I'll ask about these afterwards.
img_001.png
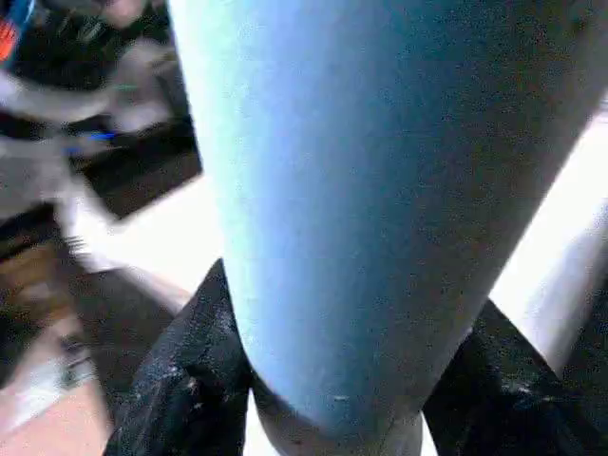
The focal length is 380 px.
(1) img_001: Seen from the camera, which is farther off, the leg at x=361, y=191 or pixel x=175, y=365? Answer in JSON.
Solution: {"estimate": "pixel x=175, y=365"}
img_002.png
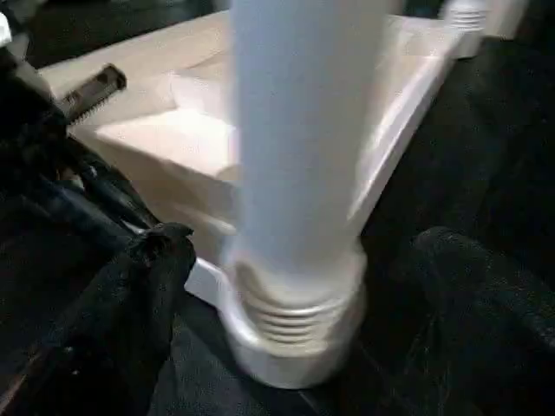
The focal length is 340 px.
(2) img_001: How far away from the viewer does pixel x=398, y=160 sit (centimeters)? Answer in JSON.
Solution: {"estimate_cm": 3.5}
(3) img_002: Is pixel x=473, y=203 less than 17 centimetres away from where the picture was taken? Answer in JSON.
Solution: {"estimate": false}
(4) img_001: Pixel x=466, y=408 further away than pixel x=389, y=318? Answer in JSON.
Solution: {"estimate": true}
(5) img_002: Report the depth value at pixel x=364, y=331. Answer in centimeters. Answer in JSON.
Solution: {"estimate_cm": 17.2}
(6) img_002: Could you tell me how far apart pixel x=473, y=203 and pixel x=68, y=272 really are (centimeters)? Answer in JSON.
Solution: {"estimate_cm": 27.6}
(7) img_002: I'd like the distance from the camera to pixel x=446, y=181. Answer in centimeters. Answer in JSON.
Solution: {"estimate_cm": 27.5}
